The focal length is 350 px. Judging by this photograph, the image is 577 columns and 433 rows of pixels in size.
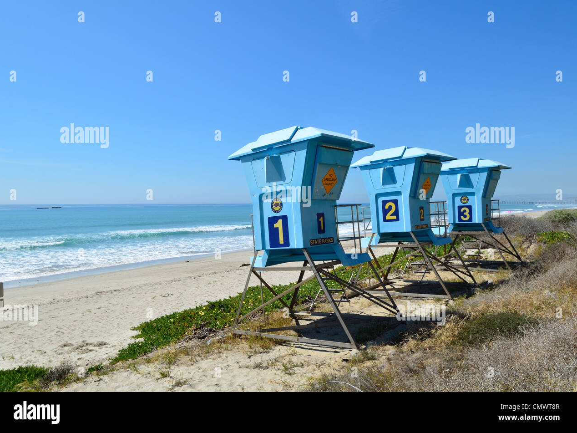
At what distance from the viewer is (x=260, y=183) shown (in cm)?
723

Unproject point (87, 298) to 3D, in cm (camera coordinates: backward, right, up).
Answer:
(-1447, -836, -340)

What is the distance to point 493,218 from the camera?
14.5 metres

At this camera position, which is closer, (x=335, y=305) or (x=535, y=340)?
(x=535, y=340)

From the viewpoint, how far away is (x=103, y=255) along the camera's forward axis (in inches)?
1158

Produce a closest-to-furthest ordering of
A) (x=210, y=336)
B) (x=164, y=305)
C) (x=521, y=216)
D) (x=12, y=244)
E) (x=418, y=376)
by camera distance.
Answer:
(x=418, y=376) < (x=210, y=336) < (x=164, y=305) < (x=521, y=216) < (x=12, y=244)

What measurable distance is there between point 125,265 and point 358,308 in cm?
2071

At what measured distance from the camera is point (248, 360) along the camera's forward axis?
6.41m

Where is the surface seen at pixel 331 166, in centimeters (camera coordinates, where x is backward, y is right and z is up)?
(-704, 87, 101)

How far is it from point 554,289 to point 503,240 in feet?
48.2

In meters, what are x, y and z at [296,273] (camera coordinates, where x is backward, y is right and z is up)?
(-17.44, 0.37, -2.86)

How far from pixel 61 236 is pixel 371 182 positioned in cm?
4421

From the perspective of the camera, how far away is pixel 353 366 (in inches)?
228

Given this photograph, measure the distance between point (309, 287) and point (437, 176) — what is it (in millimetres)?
5703

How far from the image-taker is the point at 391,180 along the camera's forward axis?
10.4 metres

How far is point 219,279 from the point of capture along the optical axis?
17.5m

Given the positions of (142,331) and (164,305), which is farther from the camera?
(164,305)

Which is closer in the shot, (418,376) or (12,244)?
(418,376)

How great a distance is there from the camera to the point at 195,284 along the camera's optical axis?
54.3 feet

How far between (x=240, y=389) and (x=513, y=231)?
80.5ft

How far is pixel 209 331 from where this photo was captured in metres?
8.35

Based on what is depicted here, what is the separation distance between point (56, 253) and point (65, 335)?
2500cm
